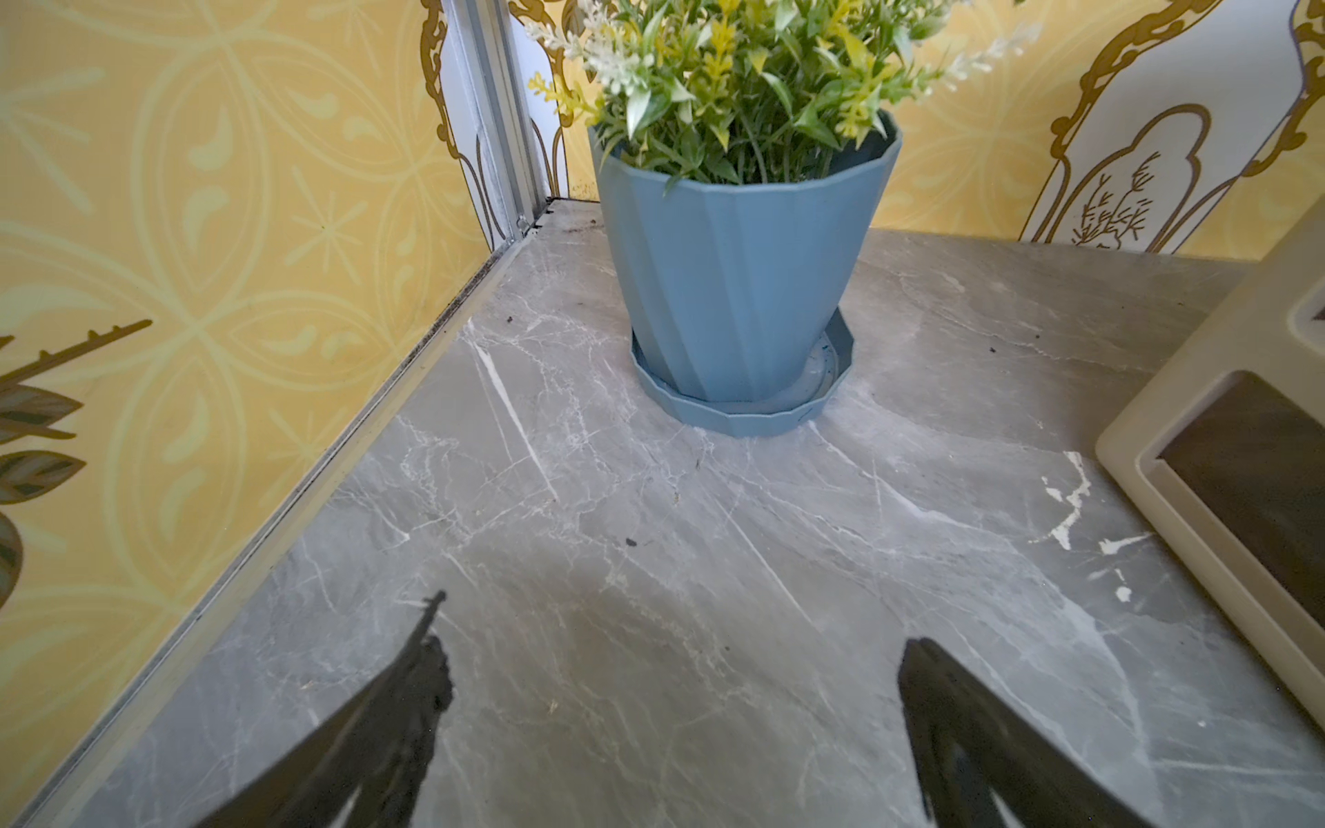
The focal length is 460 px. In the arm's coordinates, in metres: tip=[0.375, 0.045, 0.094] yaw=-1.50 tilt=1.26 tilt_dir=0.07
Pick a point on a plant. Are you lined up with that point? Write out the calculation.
Plant: at (747, 251)
Spot straight below the gripper: (670, 760)
Error right in the image ≈ 0.030 m
Error up in the image ≈ 0.130 m
Image right, in the arm's axes = (cos(yaw), sin(yaw)) = (cos(-1.50), sin(-1.50)) = (0.071, -0.997)
Image up, in the arm's axes = (-sin(yaw), cos(yaw)) = (0.997, 0.071)
Move = error right × image right + error up × image up = 0.030 × (0.071, -0.997) + 0.130 × (0.997, 0.071) = (0.132, -0.021) m
Target = tip + move = (0.375, 0.045) + (0.132, -0.021) = (0.507, 0.024) m
Length of the move = √(0.132² + (-0.021)²) = 0.134 m
Lined up (within 0.02 m)? 0.134 ≥ 0.02, so no
